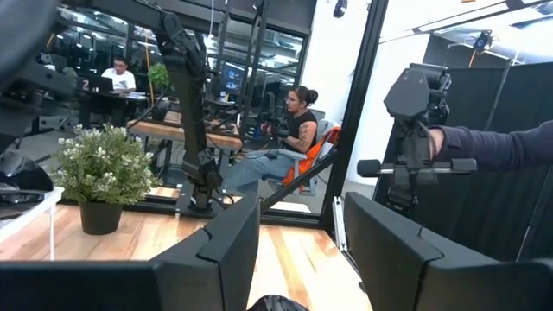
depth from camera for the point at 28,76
30.4 cm.

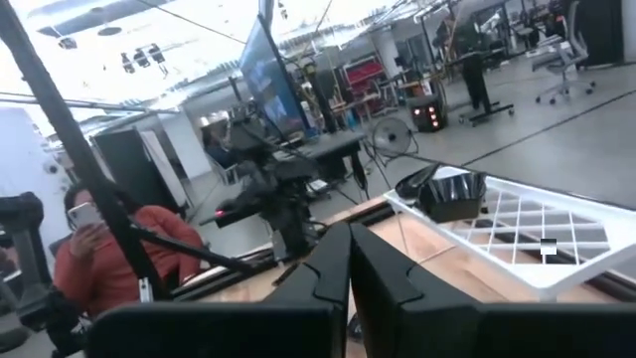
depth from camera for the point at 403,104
485.8 cm.

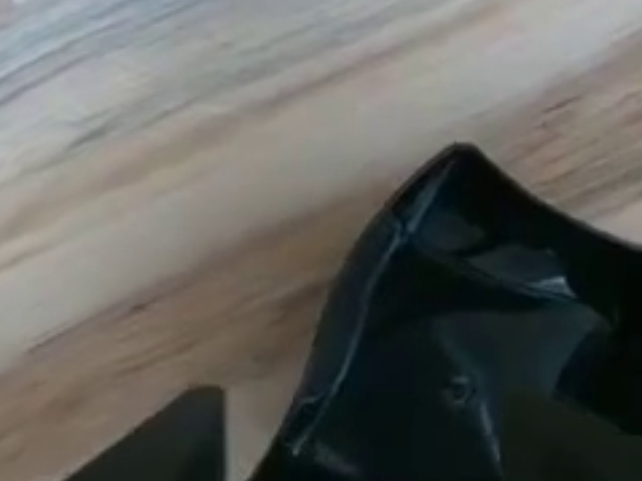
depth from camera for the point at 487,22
18.1 cm.

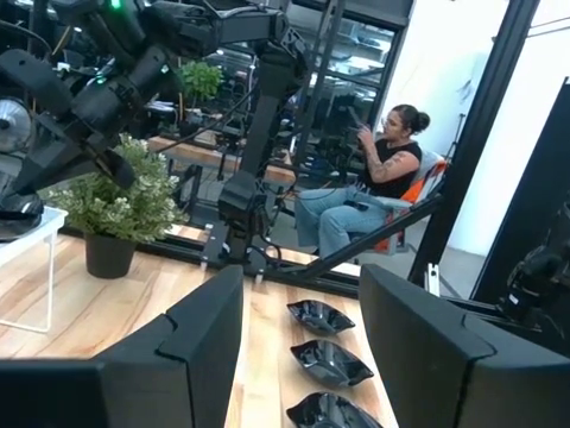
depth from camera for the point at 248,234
72.5 cm.

